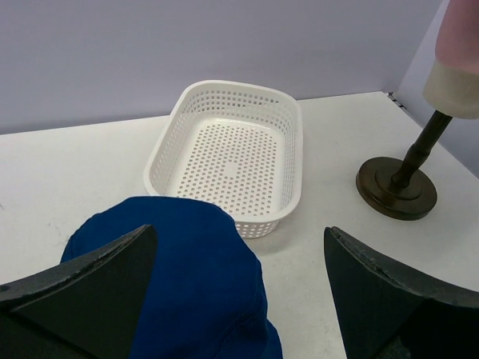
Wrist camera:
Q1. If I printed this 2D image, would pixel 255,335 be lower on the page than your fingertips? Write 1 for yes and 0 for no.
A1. 1

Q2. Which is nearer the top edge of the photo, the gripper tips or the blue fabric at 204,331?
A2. the gripper tips

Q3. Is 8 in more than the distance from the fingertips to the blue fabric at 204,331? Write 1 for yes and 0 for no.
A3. 1

